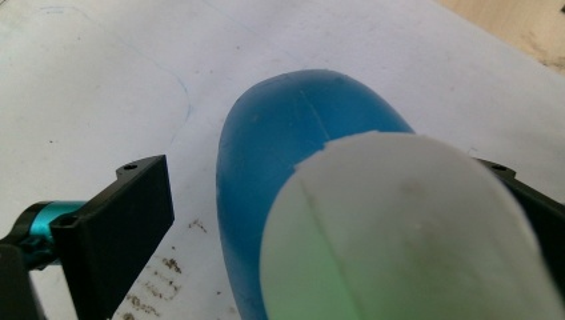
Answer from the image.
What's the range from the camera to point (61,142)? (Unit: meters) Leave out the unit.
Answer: 0.231
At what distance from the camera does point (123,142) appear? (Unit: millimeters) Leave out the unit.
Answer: 231
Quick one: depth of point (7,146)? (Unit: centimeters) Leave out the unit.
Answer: 23.0
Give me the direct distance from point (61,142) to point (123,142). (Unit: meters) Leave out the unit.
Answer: 0.050
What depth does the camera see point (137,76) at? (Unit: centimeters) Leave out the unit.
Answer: 24.3
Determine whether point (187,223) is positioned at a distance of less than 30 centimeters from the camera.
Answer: yes
